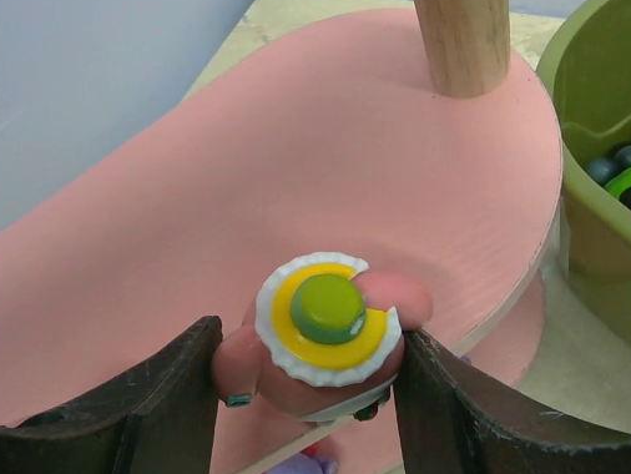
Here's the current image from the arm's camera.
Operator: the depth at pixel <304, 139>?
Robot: I'd estimate 0.212 meters.
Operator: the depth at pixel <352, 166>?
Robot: I'd estimate 0.196 meters.
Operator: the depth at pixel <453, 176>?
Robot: I'd estimate 0.178 meters.
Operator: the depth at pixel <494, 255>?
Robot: I'd estimate 0.160 meters.
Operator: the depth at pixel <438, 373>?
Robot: I'd estimate 0.096 meters.
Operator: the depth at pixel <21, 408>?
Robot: I'd estimate 0.203 meters.
